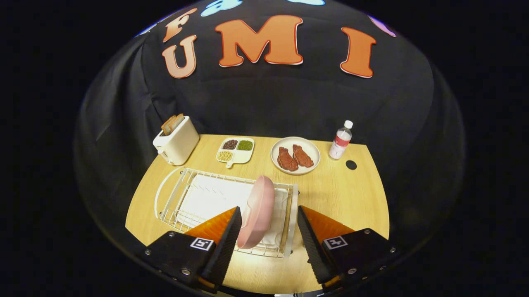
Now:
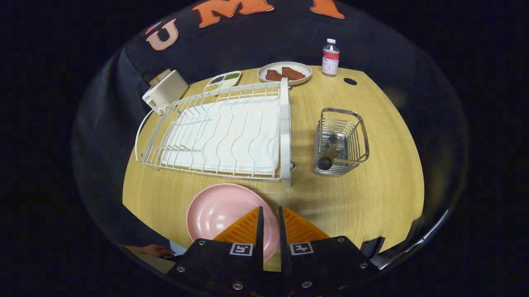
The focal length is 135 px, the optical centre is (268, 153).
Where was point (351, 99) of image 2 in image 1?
[346, 189]
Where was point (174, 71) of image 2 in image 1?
[187, 119]
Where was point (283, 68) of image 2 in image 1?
[295, 148]
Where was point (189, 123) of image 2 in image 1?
[203, 193]
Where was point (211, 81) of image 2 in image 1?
[224, 145]
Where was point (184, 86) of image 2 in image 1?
[196, 137]
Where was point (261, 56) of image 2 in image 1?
[277, 123]
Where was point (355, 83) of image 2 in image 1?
[355, 166]
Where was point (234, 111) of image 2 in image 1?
[248, 196]
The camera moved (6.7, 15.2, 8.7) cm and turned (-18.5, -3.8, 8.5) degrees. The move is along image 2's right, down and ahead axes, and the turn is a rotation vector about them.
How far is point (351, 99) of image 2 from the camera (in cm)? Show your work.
Same point in image 1: (346, 189)
Lens distortion: too large to triangulate
Depth ≈ 31.3 cm
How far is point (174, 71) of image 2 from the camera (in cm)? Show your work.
Same point in image 1: (187, 119)
Lens distortion: too large to triangulate
Depth ≈ 37.5 cm
